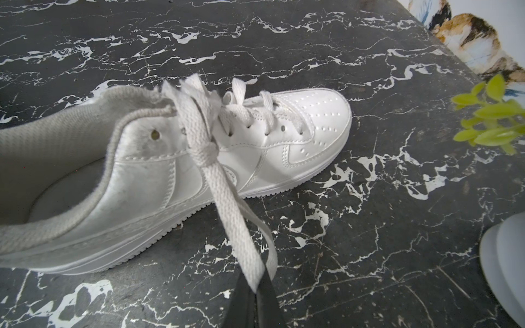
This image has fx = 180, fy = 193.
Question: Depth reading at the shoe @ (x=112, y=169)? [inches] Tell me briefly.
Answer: The shoe @ (x=112, y=169) sits about 3.2 inches away.

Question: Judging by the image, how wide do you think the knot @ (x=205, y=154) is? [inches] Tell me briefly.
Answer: Just about 0.5 inches.

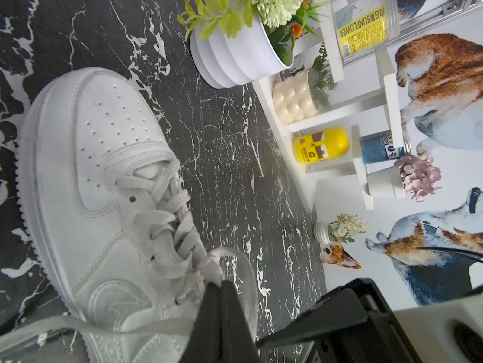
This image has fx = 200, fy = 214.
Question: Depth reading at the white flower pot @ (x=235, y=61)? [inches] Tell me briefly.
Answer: The white flower pot @ (x=235, y=61) sits about 10.3 inches away.

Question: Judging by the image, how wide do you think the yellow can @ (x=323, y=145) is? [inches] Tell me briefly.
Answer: Just about 2.6 inches.

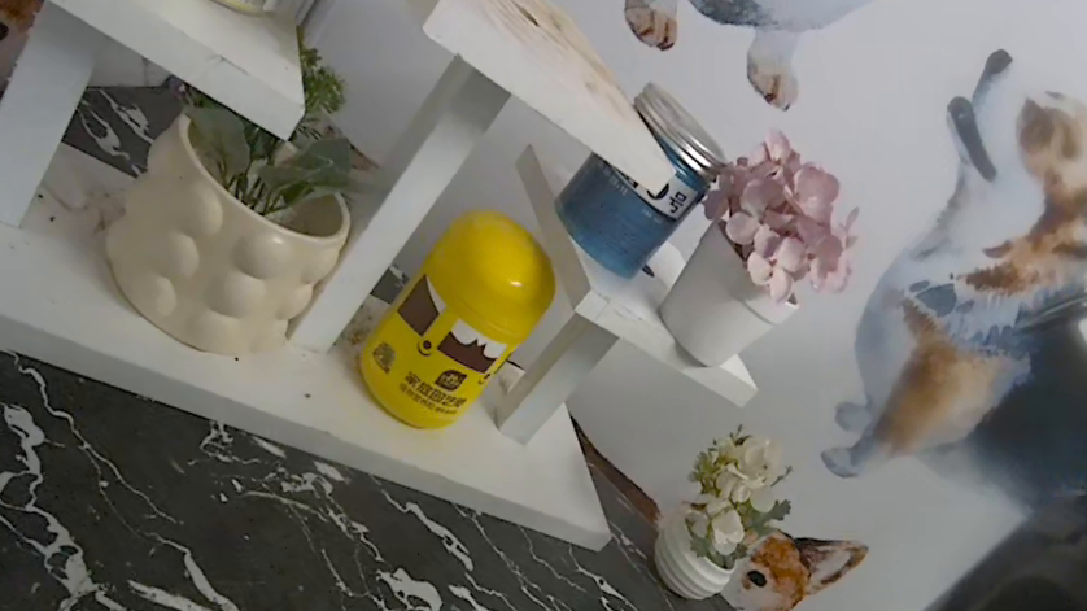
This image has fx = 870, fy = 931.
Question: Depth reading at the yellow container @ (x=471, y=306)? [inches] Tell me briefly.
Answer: The yellow container @ (x=471, y=306) sits about 19.3 inches away.

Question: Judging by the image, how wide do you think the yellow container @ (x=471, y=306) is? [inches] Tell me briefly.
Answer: Just about 2.7 inches.

